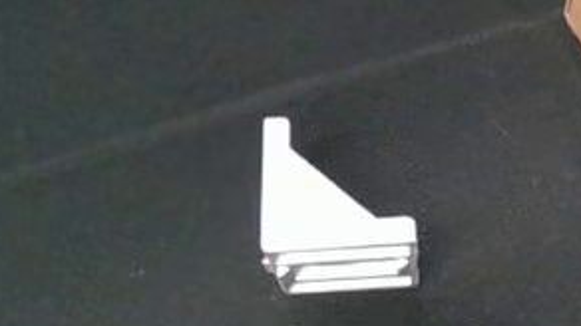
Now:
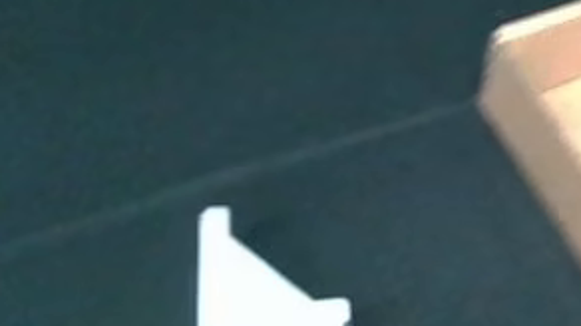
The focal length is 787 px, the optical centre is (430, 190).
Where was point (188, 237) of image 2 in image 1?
[252, 149]
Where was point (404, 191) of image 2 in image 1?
[479, 108]
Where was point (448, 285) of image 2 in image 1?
[524, 208]
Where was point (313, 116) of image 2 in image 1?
[382, 27]
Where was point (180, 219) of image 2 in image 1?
[244, 130]
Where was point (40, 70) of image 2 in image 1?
out of view
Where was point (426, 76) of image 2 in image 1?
out of view
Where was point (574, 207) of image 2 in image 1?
out of view
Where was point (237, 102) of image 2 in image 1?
[302, 12]
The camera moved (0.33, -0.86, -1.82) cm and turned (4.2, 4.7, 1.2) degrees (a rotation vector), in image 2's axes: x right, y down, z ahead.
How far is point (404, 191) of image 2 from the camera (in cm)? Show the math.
Match in image 1: (479, 108)
Lens distortion: small
Without the rotation = (479, 108) rotated by (-4.2, -4.7, -1.2) degrees = (413, 166)
Parallax in y = 166 - 191 = -25 px
Pixels from centre = 166 - 190 = -24 px
Depth = (focal length * move down - pixels from centre * move ahead) / parallax = (787 * (-0.86) - (-24) * (-1.82)) / (-25) = (-676.82 - 43.68) / (-25) = -720.5 / (-25) = 28.8 cm
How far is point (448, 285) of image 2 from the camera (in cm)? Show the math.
Match in image 1: (524, 208)
Lens distortion: small
Without the rotation = (524, 208) rotated by (-4.2, -4.7, -1.2) degrees = (460, 264)
Parallax in y = 264 - 285 = -21 px
Pixels from centre = 264 - 190 = 74 px
Depth = (focal length * move down - pixels from centre * move ahead) / parallax = (787 * (-0.86) - 74 * (-1.82)) / (-21) = (-676.82 - (-134.68)) / (-21) = -542.14 / (-21) = 25.8 cm
